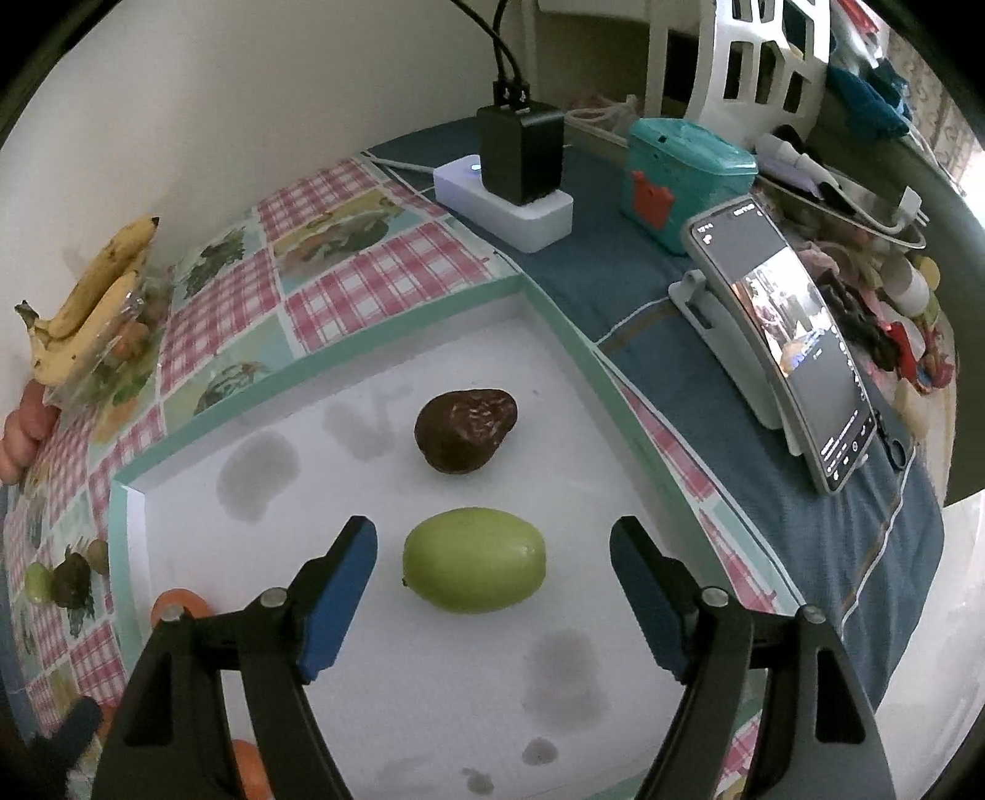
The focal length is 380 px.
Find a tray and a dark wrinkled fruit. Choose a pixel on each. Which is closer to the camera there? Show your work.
Tray: at (545, 695), depth ≈ 12.4 cm
Dark wrinkled fruit: at (460, 429), depth ≈ 15.0 cm
Compare the depths: 12.4 < 15.0
Answer: tray
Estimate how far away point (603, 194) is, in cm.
27.3
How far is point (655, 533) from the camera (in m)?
0.150
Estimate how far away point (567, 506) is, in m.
0.160
